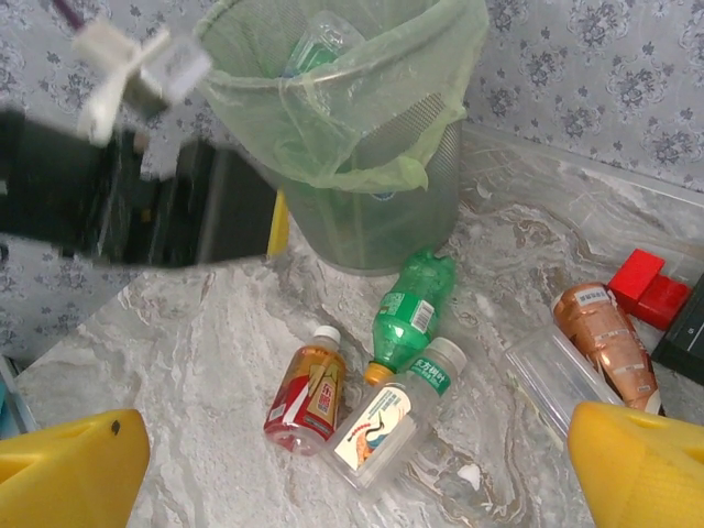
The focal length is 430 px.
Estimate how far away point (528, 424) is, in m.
0.399
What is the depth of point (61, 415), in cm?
52.5
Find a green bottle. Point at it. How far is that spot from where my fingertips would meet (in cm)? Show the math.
Where the fingertips would meet: at (358, 427), depth ≈ 9.3 cm
Green bottle: at (409, 310), depth ≈ 43.2 cm
Forward = object depth - fingertip depth = 43.2 - 9.3 = 33.9 cm
Right of the fingertips ≈ 5.5 cm
Down from the fingertips ≈ 1.1 cm
Straight-line distance = √(forward² + right² + down²) = √(33.9² + 5.5² + 1.1²) = 34.4 cm
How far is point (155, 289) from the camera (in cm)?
61.7
